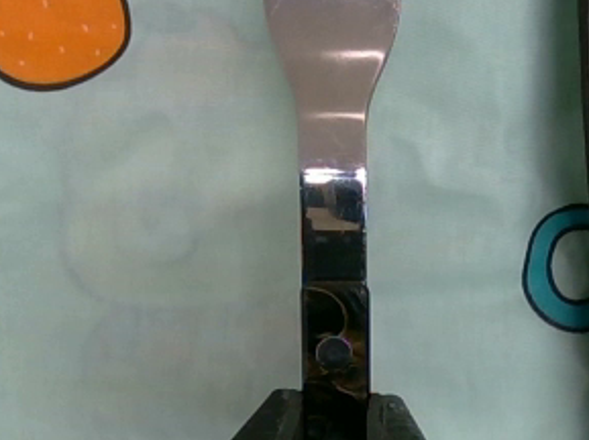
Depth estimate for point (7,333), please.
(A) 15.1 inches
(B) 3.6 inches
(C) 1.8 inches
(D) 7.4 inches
D

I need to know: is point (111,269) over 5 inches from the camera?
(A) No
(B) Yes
B

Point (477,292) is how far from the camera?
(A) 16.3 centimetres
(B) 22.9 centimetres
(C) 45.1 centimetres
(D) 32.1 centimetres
A

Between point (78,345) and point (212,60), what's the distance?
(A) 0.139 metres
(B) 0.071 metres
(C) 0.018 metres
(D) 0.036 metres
B

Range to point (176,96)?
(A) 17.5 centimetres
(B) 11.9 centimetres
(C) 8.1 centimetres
A

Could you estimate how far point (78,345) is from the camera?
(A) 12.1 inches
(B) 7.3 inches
B

